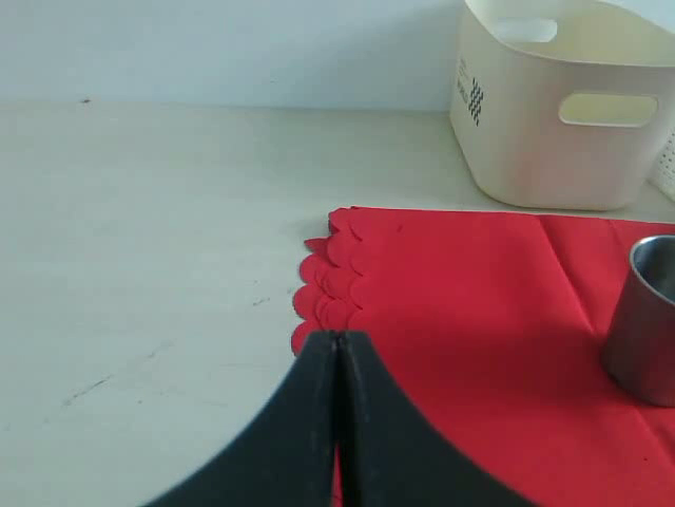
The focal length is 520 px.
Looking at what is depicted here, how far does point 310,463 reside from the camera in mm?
67

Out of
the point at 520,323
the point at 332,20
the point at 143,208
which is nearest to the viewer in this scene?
the point at 520,323

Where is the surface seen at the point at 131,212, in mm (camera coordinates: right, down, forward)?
(-180, -15, 459)

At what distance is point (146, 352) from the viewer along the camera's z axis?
1.091 feet

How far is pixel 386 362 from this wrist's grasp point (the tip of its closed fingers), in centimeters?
21.3

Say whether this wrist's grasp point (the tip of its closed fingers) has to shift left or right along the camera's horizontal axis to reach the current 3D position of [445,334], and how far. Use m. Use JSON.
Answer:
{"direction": "right", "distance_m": 0.071}

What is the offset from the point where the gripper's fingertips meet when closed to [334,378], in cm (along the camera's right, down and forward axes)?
(-0.2, -0.5, -2.5)

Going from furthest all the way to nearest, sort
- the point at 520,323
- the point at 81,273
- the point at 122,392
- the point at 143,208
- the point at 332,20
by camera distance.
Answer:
the point at 332,20
the point at 143,208
the point at 81,273
the point at 520,323
the point at 122,392

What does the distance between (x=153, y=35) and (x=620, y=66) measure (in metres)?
0.48

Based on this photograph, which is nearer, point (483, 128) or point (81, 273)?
point (81, 273)

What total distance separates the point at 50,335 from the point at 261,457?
0.33 m

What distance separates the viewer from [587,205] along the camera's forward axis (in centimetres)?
47.3

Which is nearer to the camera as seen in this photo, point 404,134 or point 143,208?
point 143,208

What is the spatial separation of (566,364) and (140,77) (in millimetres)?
561

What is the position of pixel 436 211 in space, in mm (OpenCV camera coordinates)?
(89, -16, 459)

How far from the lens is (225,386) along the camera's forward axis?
313 mm

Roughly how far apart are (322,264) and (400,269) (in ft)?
0.20

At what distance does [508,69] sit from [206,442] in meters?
0.36

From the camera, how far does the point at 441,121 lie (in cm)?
64.0

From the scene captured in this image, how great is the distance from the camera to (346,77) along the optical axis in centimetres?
63.6

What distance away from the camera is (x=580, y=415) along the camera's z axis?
298 millimetres

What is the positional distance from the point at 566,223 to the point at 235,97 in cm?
41.5

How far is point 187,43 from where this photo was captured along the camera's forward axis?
61.2 centimetres

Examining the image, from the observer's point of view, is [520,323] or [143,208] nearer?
[520,323]

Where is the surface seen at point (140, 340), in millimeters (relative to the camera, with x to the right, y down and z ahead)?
(-127, 72, 341)

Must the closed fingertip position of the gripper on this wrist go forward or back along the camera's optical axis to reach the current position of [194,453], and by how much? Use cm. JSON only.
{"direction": "forward", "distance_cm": 15.8}

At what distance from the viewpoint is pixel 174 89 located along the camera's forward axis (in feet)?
2.12
